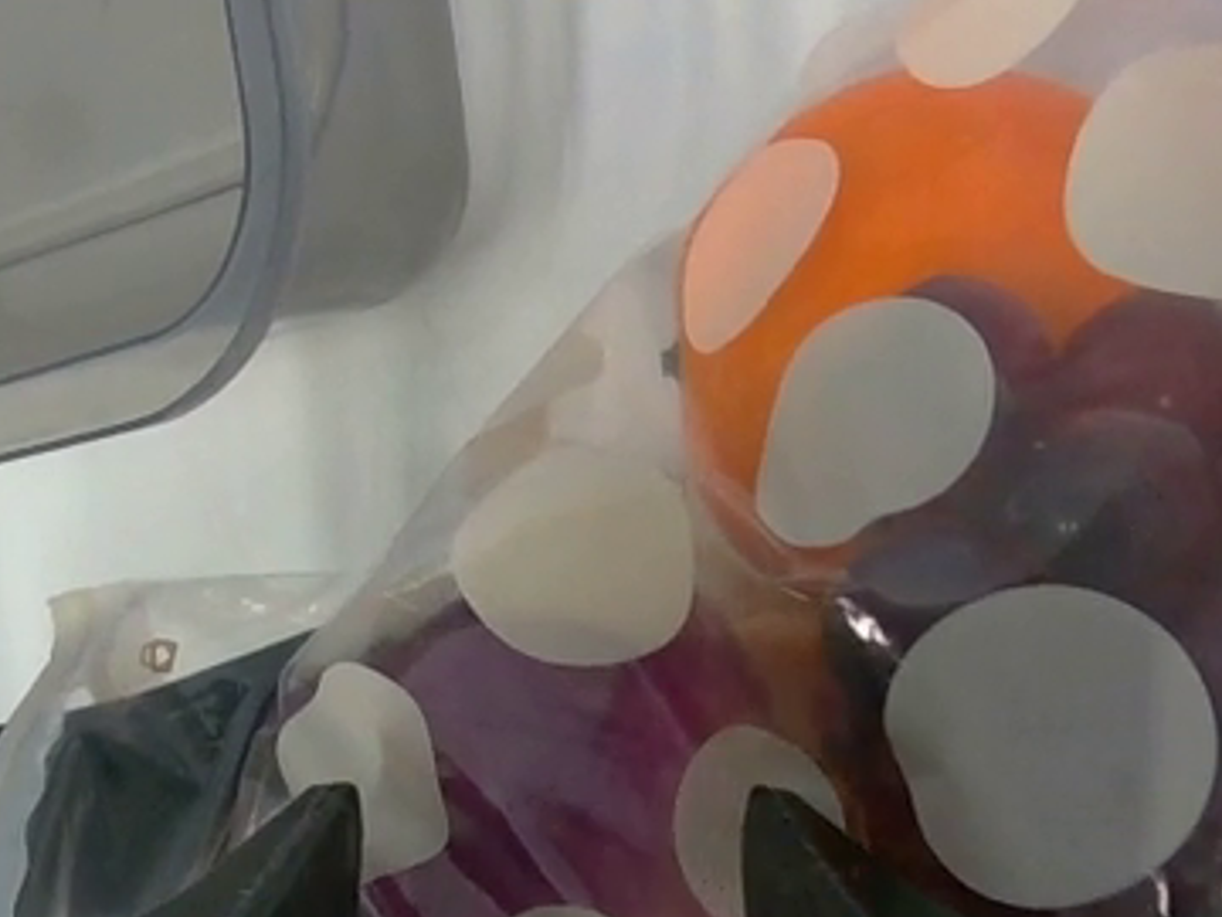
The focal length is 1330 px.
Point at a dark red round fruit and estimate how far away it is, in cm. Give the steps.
Pixel: (1155, 354)
Edge pixels: (1136, 408), (1163, 292)
Apparent span = √((1163 − 1136)² + (408 − 292)²) = 119 px
Real span ≈ 1.1 cm
Distance = focal length × real span / apparent span = 1330 × 1.1 / 119 = 12.3 cm
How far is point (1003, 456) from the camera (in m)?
0.121
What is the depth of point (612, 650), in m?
0.136
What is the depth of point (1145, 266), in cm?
11.6
